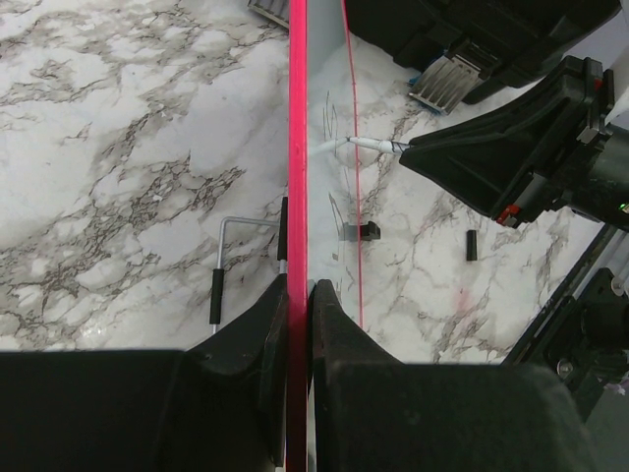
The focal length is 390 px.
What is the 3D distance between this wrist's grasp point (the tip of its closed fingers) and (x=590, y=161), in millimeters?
187

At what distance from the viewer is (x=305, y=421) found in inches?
4.15

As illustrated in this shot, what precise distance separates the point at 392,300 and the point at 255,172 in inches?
8.29

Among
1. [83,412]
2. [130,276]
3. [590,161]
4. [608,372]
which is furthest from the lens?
[608,372]

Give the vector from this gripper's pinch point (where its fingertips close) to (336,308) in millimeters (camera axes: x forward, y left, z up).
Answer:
(-39, -12, -1)

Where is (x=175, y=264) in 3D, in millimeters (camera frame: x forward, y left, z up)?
(361, 133, -22)

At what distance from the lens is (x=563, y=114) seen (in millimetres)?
213

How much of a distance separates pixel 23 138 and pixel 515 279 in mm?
579

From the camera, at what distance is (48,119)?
0.342 m

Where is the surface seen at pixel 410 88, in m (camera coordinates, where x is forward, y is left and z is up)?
(0.511, -0.124, 0.204)

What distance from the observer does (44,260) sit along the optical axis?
0.322 m

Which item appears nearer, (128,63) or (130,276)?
(130,276)

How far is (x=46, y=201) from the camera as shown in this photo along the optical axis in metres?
0.330

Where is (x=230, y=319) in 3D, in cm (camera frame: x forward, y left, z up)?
(37.2, 8.4, -7.6)

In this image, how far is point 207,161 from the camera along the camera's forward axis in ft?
1.280

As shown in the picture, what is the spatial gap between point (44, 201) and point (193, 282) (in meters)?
0.144

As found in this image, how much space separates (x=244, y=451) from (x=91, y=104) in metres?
0.388

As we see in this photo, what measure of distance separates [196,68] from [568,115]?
34.7 centimetres

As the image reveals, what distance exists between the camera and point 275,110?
0.429 metres

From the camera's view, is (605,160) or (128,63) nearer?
(605,160)

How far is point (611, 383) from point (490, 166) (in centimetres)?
49.7

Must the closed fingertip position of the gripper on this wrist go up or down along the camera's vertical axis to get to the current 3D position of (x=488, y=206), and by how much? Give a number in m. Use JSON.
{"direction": "up", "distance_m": 0.043}

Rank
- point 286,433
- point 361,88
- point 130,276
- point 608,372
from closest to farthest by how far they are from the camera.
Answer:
point 286,433, point 130,276, point 361,88, point 608,372

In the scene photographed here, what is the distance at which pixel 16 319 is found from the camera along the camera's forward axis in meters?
0.308

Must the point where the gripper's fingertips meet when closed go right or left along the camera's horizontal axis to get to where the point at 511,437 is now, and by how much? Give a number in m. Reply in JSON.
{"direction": "right", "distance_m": 0.022}

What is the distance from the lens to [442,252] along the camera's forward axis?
1.585 feet

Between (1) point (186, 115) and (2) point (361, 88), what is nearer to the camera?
(1) point (186, 115)
